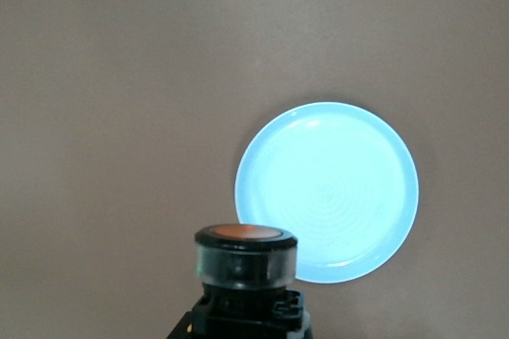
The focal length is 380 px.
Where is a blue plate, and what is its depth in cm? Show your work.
Position in the image: (327, 174)
Endpoints: (267, 125), (394, 252)
Apparent size = sqrt((394 - 267)**2 + (252 - 125)**2) = 180 px
Actual size ~ 18.5 cm
Depth = focal length * actual size / apparent size = 380 * 18.5 / 180 = 39.1 cm
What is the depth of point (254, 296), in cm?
12.4
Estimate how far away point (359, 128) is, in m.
0.394
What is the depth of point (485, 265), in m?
0.407
